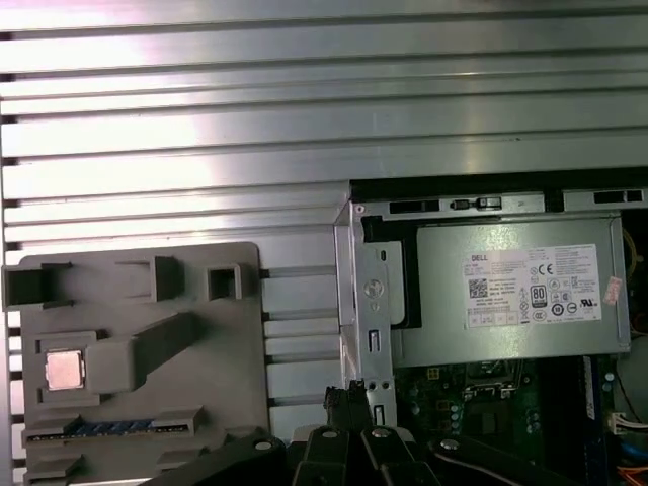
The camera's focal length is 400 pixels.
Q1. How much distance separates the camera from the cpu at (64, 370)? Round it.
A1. 35cm

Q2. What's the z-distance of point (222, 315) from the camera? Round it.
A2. 37cm

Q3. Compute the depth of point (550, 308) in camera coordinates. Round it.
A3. 22cm

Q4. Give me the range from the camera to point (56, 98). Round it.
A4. 38cm

